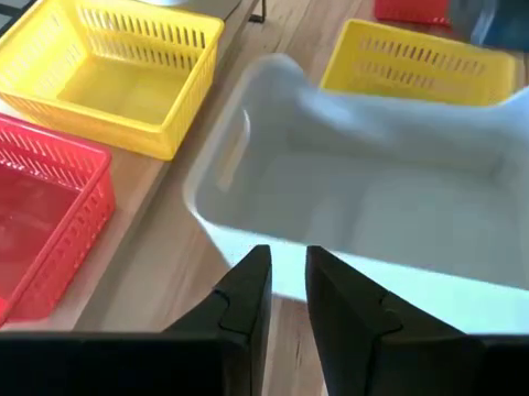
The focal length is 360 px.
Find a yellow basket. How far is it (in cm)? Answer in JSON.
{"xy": [389, 61], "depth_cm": 35.6}
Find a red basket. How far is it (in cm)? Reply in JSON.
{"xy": [10, 197], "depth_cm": 30.0}
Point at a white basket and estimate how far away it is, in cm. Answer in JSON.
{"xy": [387, 179], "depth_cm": 32.0}
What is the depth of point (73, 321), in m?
0.25
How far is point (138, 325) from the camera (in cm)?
26.3
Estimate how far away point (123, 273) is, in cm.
28.2
